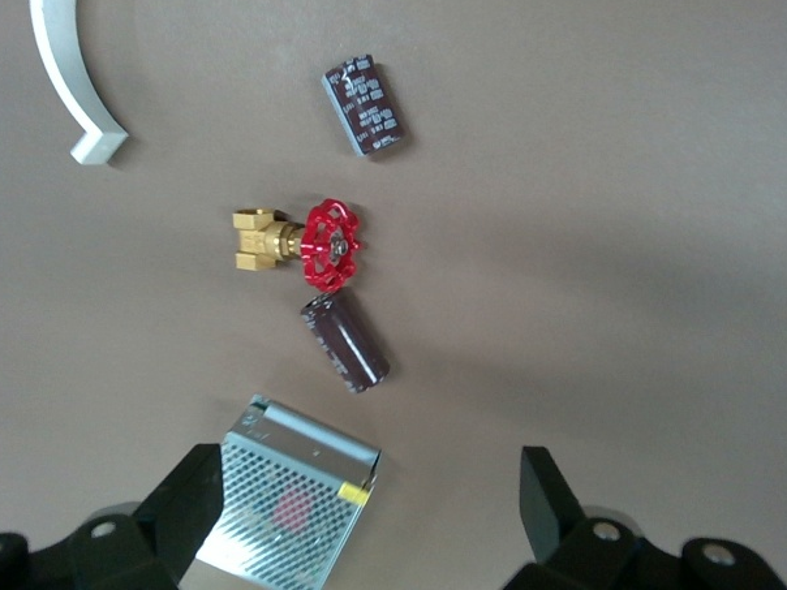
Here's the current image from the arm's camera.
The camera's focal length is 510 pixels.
Query: how far forward must the claw go to be level with the electrolytic capacitor
Use metres. Digits only.
Result: 0.143
Query: Does the end effector need a leftward or rightward shift to align with the electrolytic capacitor?
Result: left
Query: The red valve is the target. How far do I shift sideways and vertically to align? Use metres. Digits only. Positive means right and down.
Result: [-0.035, -0.074]
